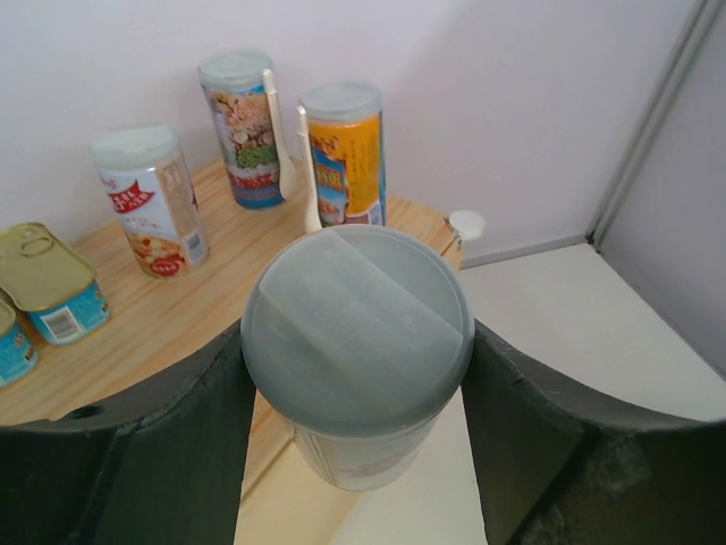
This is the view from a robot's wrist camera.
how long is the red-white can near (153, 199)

Estimated 12.9 cm.

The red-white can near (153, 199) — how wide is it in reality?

It measures about 6.2 cm.

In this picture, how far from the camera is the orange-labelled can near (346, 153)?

I'd say 33.9 cm.

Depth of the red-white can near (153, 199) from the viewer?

It's 34.2 cm away.

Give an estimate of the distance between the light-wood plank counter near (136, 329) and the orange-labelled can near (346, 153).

It comes to 21.8 cm.

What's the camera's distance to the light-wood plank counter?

It's 35.3 cm away.

